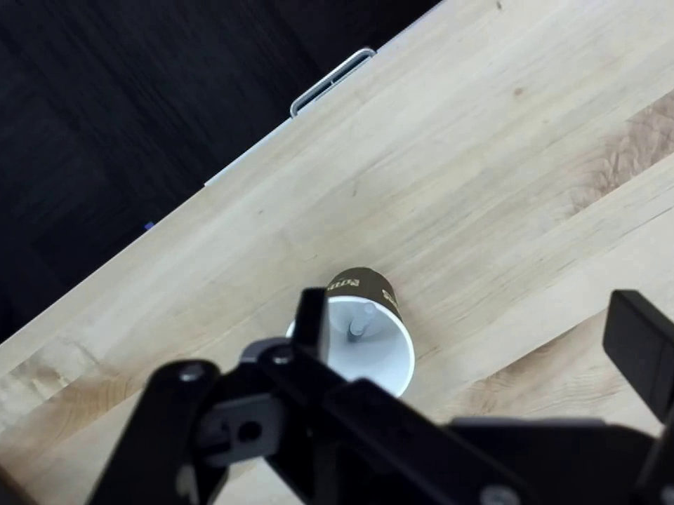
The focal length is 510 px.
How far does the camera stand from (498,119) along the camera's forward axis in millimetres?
394

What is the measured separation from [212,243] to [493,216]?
9.38 inches

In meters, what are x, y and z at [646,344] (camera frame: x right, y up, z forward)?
(0.081, -0.024, 0.130)

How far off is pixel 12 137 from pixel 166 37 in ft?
1.576

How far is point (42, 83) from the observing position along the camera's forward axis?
4.340 feet

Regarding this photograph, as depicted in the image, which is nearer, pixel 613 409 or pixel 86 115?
pixel 613 409

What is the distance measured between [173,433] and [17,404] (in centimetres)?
52.5

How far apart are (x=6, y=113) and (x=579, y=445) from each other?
5.183 feet

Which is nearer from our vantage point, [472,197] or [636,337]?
[636,337]

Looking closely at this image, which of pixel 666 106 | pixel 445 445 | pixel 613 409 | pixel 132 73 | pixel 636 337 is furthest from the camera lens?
pixel 132 73

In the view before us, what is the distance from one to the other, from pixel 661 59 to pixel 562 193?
11.9 centimetres

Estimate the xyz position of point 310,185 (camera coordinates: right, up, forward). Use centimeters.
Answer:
(-2.1, 5.5, 42.7)

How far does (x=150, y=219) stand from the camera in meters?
1.392

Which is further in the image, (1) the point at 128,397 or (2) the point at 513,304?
(1) the point at 128,397

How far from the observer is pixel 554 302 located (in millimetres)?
427

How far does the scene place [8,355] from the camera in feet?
1.663

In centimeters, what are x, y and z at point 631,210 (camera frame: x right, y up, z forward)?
(23.7, 3.4, 39.9)

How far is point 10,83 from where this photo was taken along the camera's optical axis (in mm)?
1332

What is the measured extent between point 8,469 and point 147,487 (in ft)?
1.913

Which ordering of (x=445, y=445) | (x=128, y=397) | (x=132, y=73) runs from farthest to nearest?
(x=132, y=73) → (x=128, y=397) → (x=445, y=445)

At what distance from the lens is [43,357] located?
503 mm

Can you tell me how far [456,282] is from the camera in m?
0.433

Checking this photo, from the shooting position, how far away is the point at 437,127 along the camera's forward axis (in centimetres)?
40.2
